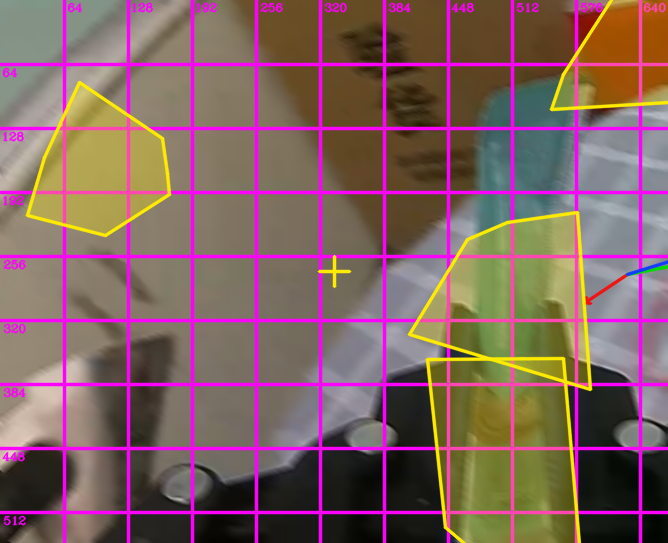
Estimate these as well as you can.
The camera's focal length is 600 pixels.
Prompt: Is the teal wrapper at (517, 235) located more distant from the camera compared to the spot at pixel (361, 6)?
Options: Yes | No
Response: No

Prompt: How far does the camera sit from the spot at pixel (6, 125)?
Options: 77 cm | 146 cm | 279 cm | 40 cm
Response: 77 cm

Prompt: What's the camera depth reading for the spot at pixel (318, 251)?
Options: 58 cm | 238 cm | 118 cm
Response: 118 cm

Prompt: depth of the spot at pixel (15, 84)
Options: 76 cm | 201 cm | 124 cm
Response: 76 cm

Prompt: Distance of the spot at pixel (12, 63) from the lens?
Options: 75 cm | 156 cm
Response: 75 cm

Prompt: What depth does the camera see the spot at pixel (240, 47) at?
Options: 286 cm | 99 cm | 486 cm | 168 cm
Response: 99 cm

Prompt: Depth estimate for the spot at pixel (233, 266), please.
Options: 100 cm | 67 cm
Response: 100 cm

